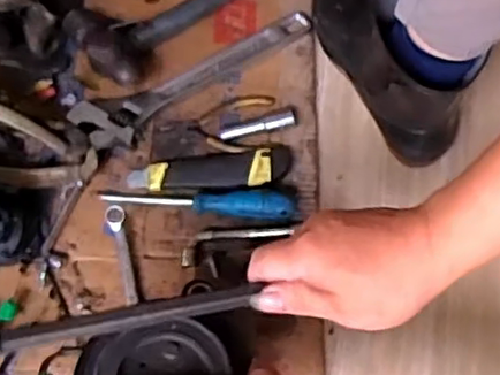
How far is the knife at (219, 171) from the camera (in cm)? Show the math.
Edges: (126, 183), (292, 163)
Actual size across the line of sight ≈ 17.1 cm
Size in the image = √((292 − 126)² + (183 − 163)²) = 167 px
Focal length ≈ 710 px
Depth = focal length × actual size / size in the image = 710 × 17.1 / 167 = 72.7 cm
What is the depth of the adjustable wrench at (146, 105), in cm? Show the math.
Edges: (74, 127), (311, 26)
Actual size across the line of sight ≈ 27.8 cm
Size in the image = √((311 − 74)² + (127 − 26)²) = 258 px
Depth = focal length × actual size / size in the image = 710 × 27.8 / 258 = 76.5 cm
